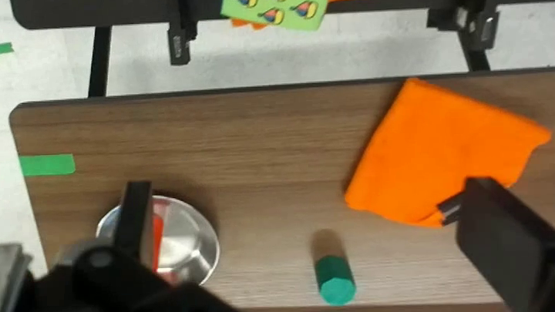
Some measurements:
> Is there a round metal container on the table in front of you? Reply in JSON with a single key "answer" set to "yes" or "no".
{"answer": "yes"}
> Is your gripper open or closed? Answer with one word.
Open
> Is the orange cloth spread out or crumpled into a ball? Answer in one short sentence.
The orange cloth is spread out.
> Estimate the camera's range to the green cylinder located at [334, 283].
roughly 629 millimeters
> Out of pixel [520, 253] and pixel [257, 209], which is closer in?
pixel [520, 253]
